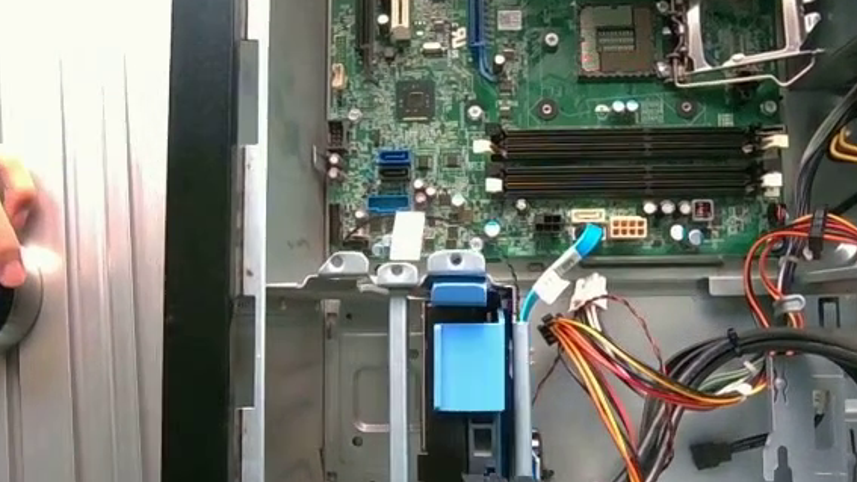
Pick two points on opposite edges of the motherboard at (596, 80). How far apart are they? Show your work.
Physical size ≈ 23.8 cm
Edges: (330, 80), (776, 80)
Size in pixels = 776 − 330 = 446 px
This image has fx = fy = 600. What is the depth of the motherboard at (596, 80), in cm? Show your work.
Depth = focal length × physical size / size in pixels = 600 × 23.8 / 446 = 32.0 cm
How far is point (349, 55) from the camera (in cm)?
32.8
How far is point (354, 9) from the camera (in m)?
0.329
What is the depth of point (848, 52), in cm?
27.9
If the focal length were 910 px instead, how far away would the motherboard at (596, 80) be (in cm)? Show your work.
Depth = focal length × physical size / size in pixels = 910 × 23.8 / 446 = 48.6 cm
